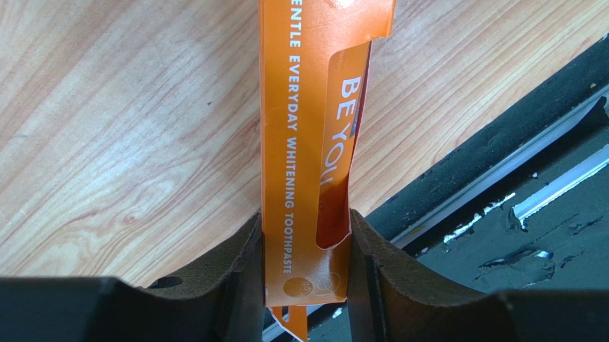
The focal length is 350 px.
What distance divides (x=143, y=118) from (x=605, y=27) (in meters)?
0.176

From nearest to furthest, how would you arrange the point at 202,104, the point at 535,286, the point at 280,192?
the point at 280,192
the point at 202,104
the point at 535,286

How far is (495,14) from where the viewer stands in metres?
0.122

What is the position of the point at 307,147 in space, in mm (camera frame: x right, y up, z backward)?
(1, 7, -100)

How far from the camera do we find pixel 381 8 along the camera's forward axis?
83 mm

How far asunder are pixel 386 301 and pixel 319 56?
60 millimetres

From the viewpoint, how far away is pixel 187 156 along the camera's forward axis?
5.38 inches

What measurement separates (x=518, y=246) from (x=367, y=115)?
0.366 feet

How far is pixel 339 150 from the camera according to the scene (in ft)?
0.351

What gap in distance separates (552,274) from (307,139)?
0.172 meters

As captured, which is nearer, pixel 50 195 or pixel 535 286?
pixel 50 195

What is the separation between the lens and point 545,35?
128 mm

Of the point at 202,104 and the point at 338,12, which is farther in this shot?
the point at 202,104

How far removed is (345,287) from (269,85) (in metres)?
0.080

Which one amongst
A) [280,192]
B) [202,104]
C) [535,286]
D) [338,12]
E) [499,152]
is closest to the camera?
[338,12]

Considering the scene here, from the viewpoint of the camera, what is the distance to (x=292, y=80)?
0.295ft

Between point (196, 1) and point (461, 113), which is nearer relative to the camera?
point (196, 1)

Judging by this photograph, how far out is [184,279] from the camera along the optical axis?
0.246 feet

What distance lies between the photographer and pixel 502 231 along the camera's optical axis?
0.170 metres

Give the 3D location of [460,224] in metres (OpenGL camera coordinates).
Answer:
(0.076, -0.026, -0.168)

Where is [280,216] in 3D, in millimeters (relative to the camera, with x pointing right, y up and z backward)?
(-8, -14, -111)

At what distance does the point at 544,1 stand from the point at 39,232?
0.217 metres

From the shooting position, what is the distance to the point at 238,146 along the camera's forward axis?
137 mm
